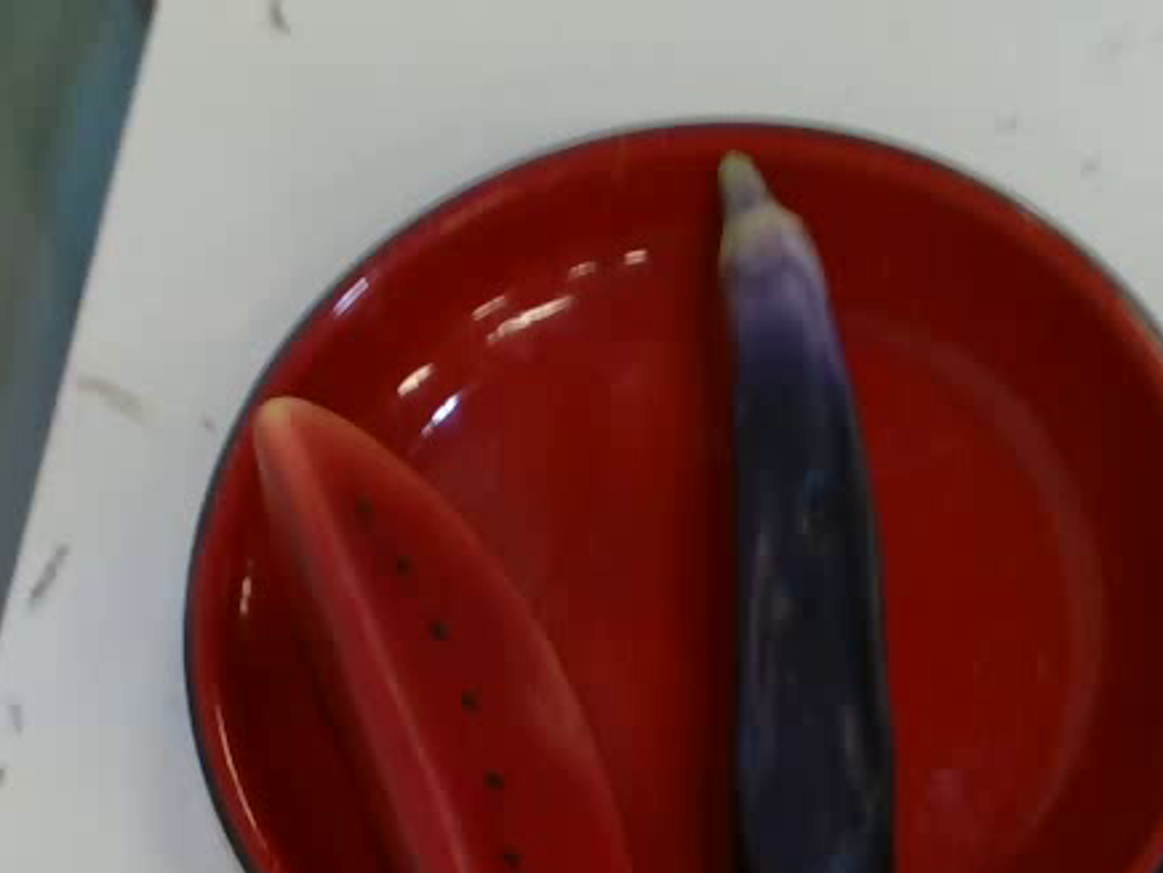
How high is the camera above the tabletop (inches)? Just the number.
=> 15.0
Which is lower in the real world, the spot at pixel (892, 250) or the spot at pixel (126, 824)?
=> spot at pixel (126, 824)
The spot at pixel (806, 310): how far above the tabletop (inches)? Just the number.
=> 1.5
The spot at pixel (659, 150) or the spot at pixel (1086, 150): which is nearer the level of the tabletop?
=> spot at pixel (1086, 150)
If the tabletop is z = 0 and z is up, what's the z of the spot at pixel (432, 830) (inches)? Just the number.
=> 3.0
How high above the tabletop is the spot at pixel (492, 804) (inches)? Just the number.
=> 2.6
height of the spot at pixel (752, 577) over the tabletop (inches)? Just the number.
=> 1.4
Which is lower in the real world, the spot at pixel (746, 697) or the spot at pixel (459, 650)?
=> spot at pixel (746, 697)
